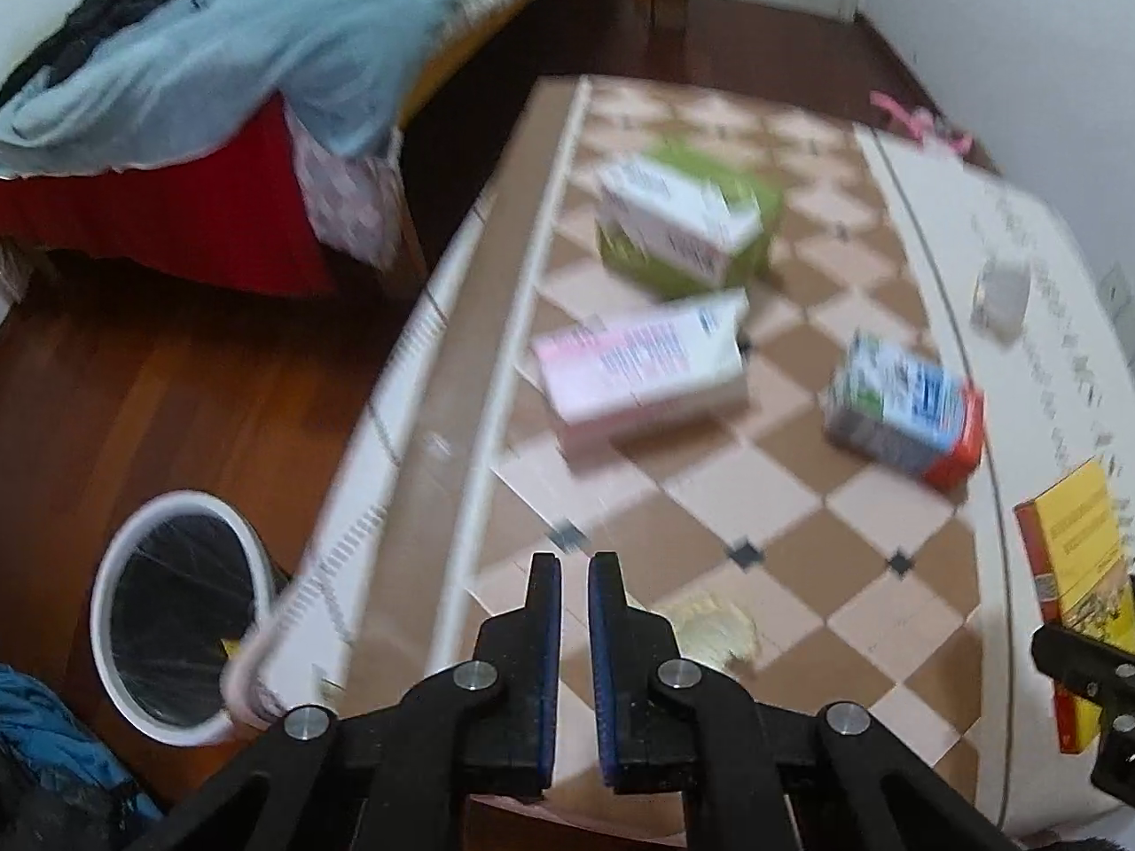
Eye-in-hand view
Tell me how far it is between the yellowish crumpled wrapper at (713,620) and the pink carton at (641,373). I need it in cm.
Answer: Roughly 12 centimeters in a straight line.
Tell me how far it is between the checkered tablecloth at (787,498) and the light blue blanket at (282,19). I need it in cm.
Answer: Roughly 69 centimeters in a straight line.
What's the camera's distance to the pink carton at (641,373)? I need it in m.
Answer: About 0.25 meters from the camera.
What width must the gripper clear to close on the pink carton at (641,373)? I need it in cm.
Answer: Approximately 6 centimeters.
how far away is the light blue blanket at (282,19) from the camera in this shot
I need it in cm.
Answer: About 43 centimeters.
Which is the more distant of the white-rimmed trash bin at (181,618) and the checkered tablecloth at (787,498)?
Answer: The white-rimmed trash bin lies farther out.
